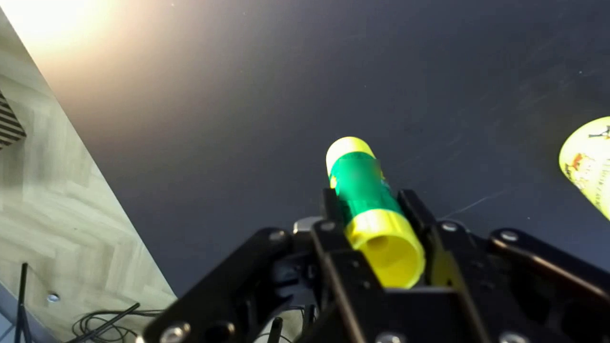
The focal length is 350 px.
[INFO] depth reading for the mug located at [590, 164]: 35 cm
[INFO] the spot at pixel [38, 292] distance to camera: 190 cm
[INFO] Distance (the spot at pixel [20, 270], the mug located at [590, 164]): 237 cm
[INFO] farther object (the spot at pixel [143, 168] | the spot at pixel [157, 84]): the spot at pixel [143, 168]
